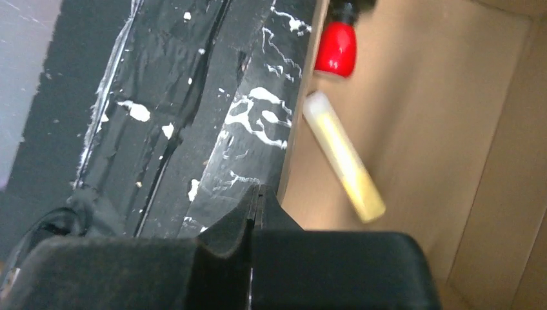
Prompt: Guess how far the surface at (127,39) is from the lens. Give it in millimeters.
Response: 232 millimeters

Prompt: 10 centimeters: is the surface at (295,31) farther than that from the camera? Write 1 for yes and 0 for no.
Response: 1

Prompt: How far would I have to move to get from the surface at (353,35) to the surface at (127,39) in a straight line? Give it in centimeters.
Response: 18.4 centimeters

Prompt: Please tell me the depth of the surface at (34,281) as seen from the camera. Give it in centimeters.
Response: 3.0 centimeters

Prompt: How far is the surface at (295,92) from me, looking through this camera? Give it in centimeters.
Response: 24.0 centimeters

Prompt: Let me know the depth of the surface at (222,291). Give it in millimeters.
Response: 53 millimeters

